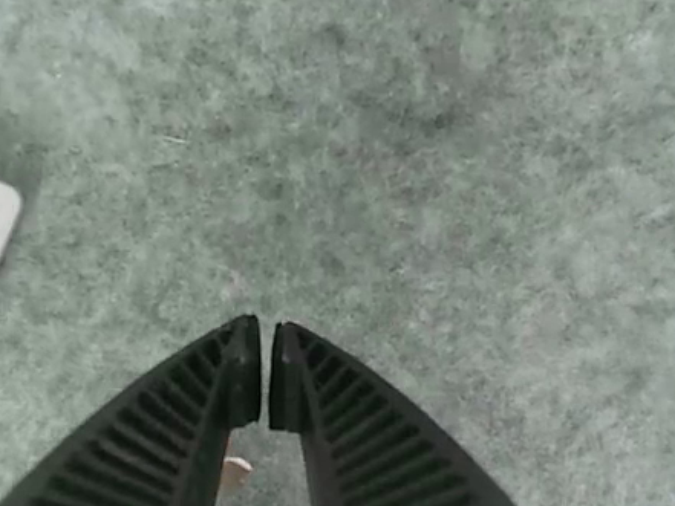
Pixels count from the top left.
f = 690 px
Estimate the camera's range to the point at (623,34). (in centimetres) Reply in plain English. The camera sees the point at (623,34) at a depth of 15.9 cm.
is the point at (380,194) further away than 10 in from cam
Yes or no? No
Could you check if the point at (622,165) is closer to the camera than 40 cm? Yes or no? Yes
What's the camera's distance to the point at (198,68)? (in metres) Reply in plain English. From the viewpoint of this photo, the point at (198,68) is 0.148 m away.
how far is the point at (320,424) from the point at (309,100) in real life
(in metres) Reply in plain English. A string stretched from the point at (309,100) to the point at (320,424) would measure 0.076 m.
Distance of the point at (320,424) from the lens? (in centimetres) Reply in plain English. The z-distance from the camera to the point at (320,424) is 10.4 cm.
